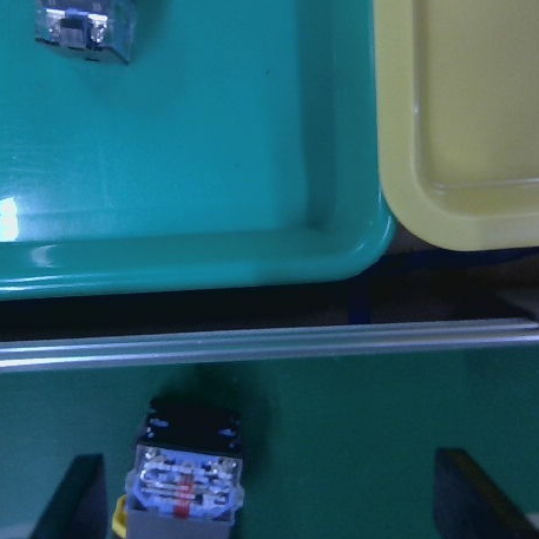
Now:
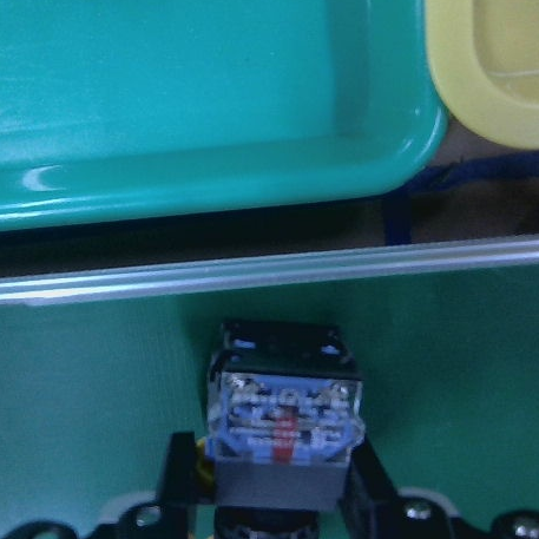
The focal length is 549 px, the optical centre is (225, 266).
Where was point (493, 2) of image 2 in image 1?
[435, 130]
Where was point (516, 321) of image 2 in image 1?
[441, 393]
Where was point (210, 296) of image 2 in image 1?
[201, 366]
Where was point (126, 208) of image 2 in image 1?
[133, 284]
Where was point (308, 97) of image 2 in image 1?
[285, 197]
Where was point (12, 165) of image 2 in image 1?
[35, 242]
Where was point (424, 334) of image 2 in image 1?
[369, 401]
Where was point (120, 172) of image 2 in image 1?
[128, 253]
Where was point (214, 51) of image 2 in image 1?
[210, 157]
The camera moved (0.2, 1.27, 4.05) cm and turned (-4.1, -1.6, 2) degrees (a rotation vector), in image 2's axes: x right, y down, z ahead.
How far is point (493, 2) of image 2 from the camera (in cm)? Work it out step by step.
In image 1: (435, 130)
Lens distortion: small
Corrected for the turn = (435, 130) rotated by (4.1, 1.6, -2) degrees = (452, 78)
Shift in y = 78 - 2 = 76 px
Pixels from centre = 78 - 266 = -188 px
Depth = (focal length * move down - pixels from centre * move ahead) / shift = (549 * 1.27 - (-188) * 4.05) / 76 = (697.23 - (-761.4)) / 76 = 1458.63 / 76 = 19.2 cm
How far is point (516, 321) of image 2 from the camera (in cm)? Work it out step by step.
In image 1: (441, 393)
Lens distortion: small
Corrected for the turn = (441, 393) rotated by (4.1, 1.6, -2) degrees = (459, 346)
Shift in x = 459 - 516 = -57 px
Pixels from centre = 459 - 225 = 234 px
Depth = (focal length * move right - pixels from centre * move ahead) / shift = (549 * 0.2 - 234 * 4.05) / (-57) = (109.8 - 947.7) / (-57) = -837.9 / (-57) = 14.7 cm
